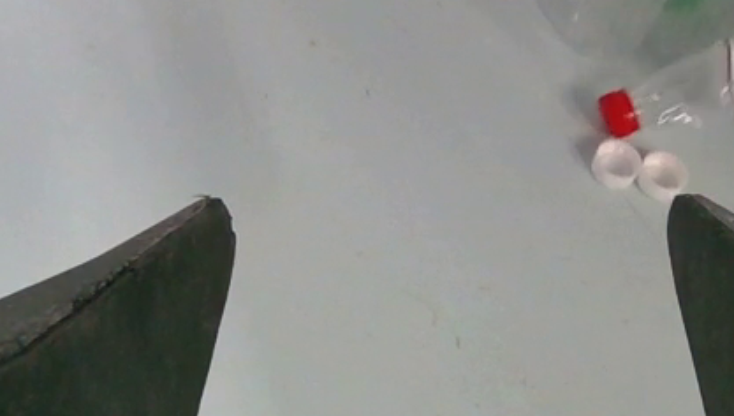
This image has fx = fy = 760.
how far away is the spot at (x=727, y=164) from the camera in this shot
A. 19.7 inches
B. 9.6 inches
A
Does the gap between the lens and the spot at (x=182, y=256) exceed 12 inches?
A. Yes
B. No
B
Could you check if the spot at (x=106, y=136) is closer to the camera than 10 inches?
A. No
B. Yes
A
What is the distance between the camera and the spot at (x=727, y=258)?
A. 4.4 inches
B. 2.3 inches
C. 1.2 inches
A
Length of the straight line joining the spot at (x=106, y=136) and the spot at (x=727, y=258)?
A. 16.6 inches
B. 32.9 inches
A
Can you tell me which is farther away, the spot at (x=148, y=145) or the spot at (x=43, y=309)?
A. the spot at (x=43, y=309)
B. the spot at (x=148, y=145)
B
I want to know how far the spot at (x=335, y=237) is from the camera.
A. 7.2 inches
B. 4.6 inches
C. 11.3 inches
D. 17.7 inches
D
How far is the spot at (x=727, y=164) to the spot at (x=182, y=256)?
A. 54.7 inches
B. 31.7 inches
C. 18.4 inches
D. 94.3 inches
C
